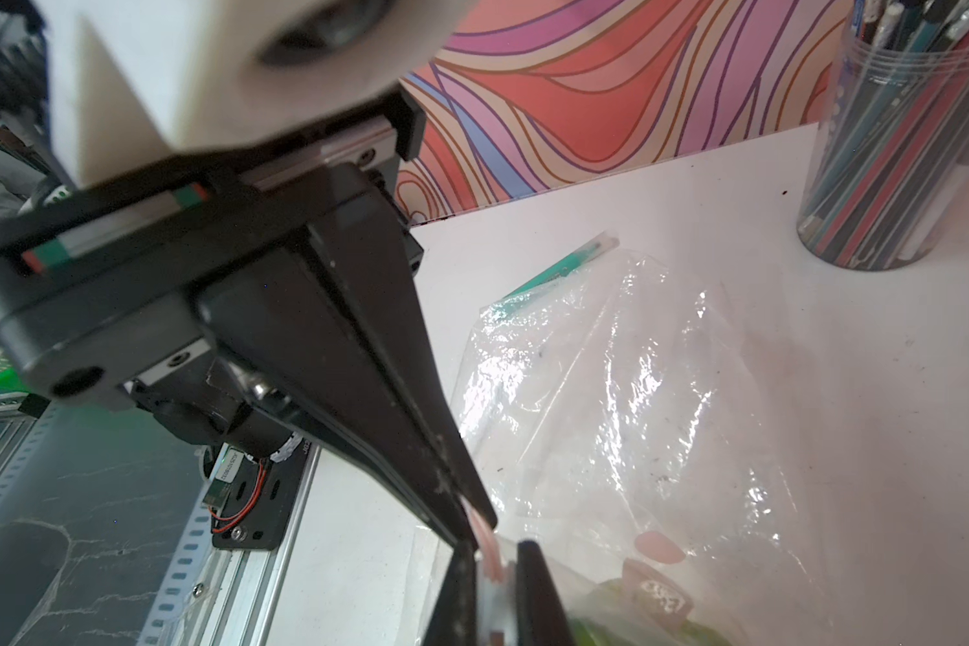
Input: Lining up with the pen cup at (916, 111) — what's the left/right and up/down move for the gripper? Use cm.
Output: 23.0 centimeters right and 7.7 centimeters up.
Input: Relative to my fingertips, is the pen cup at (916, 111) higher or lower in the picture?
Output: In the picture, the pen cup at (916, 111) appears higher than the fingertips.
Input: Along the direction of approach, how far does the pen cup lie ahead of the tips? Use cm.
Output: I'd say 19.9 centimeters.
